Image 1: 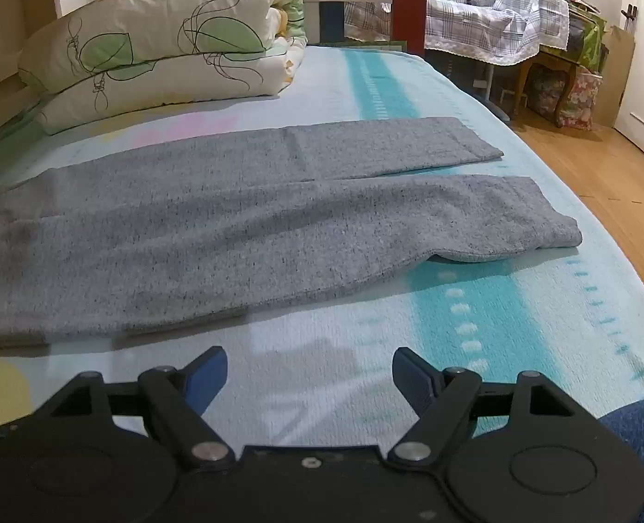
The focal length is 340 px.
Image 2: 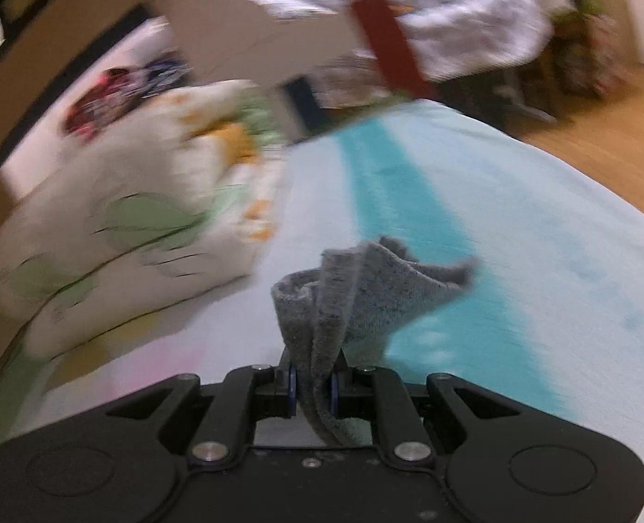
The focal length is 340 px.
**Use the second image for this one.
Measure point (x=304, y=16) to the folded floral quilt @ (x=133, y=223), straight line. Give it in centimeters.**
105.5

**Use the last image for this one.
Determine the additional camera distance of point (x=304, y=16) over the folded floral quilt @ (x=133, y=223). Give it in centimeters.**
59.8

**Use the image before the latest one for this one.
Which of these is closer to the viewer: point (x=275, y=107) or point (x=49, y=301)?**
point (x=49, y=301)

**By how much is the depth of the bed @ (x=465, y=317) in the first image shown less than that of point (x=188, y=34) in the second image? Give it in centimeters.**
42.6

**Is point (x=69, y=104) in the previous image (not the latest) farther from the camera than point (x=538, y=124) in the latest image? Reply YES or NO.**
NO

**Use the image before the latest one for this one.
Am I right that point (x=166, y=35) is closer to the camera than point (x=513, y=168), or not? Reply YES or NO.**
NO

